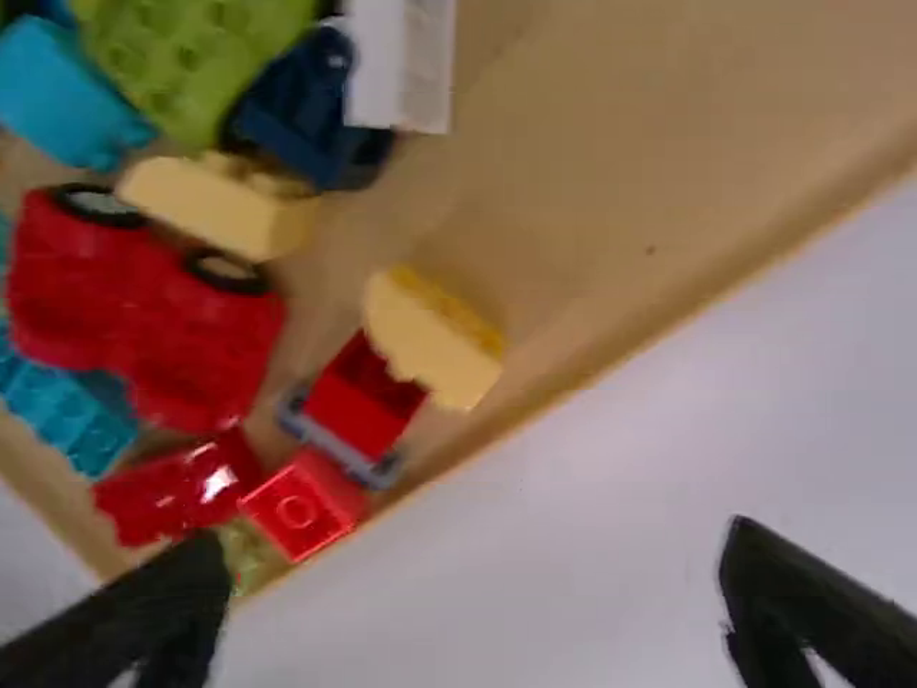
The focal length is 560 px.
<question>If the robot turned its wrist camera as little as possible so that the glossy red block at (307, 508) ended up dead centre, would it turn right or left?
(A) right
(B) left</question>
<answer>(B)</answer>
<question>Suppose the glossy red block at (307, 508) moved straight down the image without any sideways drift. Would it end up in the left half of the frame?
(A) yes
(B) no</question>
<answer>(A)</answer>
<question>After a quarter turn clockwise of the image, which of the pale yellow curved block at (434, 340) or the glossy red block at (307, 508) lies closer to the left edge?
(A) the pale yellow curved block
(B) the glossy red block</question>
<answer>(B)</answer>
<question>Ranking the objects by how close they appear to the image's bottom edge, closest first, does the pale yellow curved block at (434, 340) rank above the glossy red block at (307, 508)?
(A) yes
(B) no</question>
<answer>(B)</answer>
